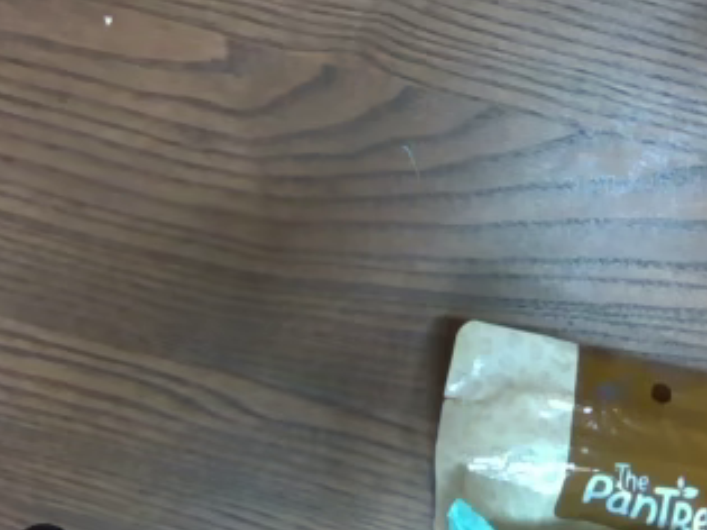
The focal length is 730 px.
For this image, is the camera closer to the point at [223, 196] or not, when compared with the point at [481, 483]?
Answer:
no
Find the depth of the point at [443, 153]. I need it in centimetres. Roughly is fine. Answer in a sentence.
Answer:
The point at [443, 153] sits about 27 centimeters away.
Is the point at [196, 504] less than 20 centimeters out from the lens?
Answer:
no
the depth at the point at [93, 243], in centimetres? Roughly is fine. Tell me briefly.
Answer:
29 centimeters.
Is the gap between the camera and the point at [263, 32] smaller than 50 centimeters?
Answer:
yes
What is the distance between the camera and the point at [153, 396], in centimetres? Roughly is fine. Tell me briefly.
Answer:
Maybe 29 centimeters.
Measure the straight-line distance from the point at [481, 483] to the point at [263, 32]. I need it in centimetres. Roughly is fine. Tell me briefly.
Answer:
Roughly 18 centimeters.
